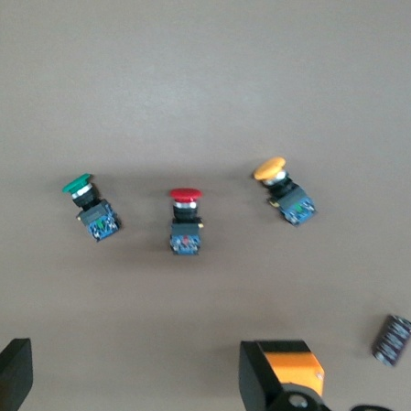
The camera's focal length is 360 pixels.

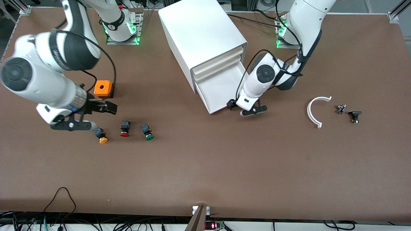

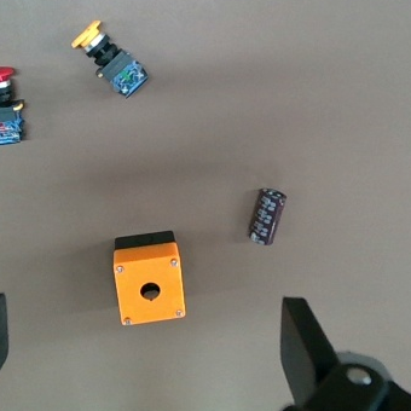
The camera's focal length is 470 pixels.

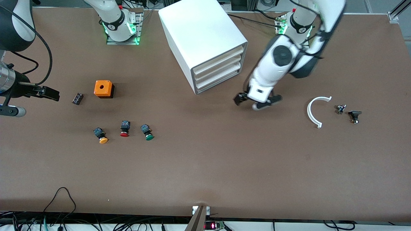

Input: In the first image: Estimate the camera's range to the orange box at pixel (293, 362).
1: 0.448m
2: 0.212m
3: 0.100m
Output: 1
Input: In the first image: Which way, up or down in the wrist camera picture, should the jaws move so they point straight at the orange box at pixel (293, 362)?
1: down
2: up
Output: 1
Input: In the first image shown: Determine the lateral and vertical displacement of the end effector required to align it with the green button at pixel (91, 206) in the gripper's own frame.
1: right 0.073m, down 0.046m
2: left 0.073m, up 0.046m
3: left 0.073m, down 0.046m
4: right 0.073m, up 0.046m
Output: 2
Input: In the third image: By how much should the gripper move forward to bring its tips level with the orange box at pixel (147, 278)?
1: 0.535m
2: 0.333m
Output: 2
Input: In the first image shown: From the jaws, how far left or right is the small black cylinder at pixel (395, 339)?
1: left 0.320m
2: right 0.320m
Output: 2
